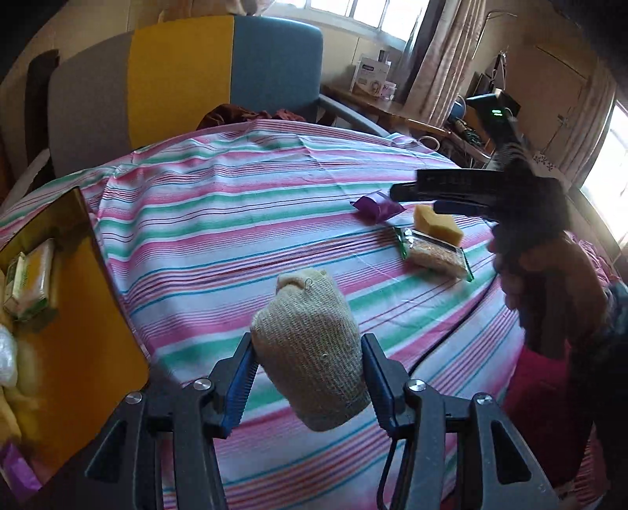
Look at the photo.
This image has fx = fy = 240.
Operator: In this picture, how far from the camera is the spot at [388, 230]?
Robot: 30.4 cm
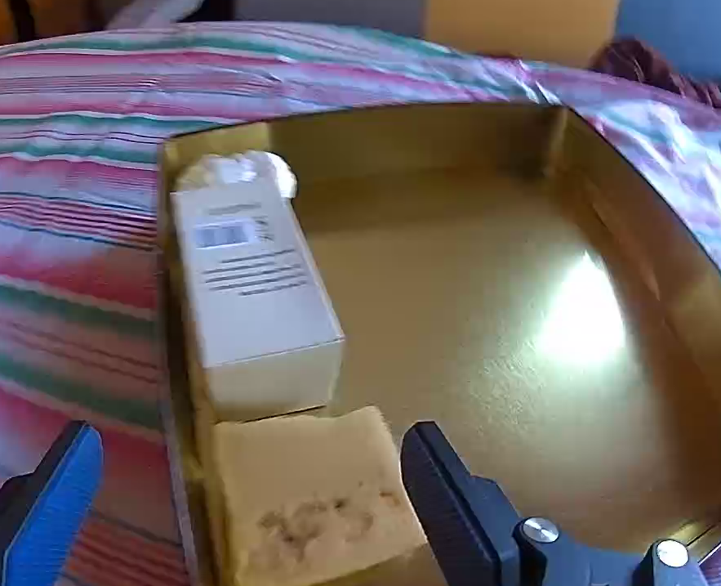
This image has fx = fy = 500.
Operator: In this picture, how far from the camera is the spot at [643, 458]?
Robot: 21.5 cm
